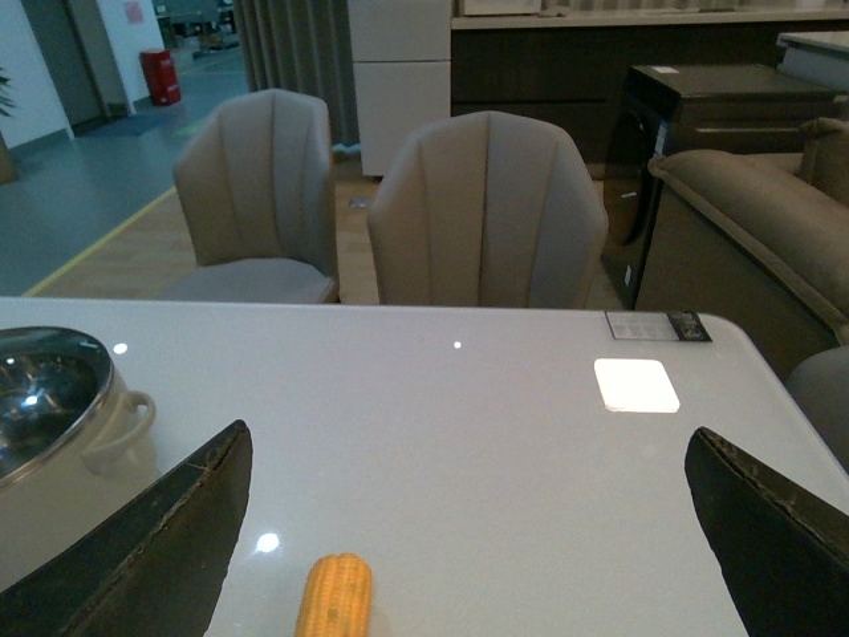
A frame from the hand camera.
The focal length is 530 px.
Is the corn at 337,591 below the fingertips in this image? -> yes
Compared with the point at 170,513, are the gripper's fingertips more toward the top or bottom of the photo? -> top
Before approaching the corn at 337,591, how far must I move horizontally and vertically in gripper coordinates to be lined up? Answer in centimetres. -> left 7 centimetres, down 29 centimetres
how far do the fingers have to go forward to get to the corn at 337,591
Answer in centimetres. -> approx. 16 centimetres
